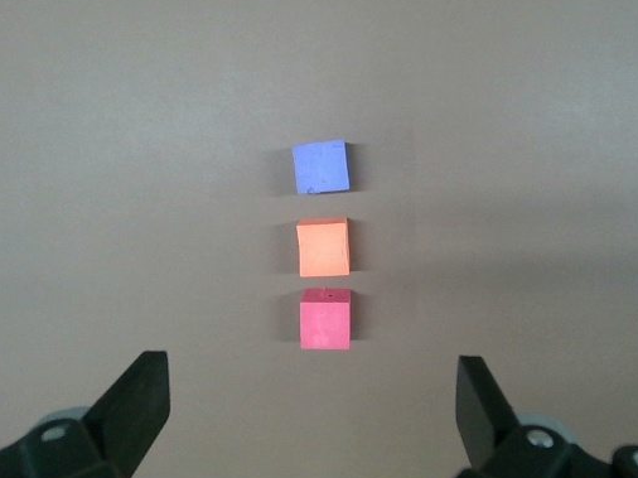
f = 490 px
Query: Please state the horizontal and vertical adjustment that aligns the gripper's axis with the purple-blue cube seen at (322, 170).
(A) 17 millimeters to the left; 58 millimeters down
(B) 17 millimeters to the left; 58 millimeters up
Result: B
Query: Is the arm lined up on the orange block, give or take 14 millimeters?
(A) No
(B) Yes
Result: A
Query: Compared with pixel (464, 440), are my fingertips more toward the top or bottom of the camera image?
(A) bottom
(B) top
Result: B
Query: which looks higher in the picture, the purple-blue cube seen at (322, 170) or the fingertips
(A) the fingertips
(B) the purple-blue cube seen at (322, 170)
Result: B
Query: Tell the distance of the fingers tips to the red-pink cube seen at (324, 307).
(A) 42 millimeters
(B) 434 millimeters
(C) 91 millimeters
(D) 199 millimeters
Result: B
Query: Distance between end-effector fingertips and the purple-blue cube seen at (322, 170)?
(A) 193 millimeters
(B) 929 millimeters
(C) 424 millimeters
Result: C
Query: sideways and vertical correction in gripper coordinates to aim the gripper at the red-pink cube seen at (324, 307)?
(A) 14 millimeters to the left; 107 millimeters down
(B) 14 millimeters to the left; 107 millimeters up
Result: A
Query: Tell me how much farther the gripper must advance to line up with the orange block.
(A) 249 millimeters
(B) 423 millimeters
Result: B
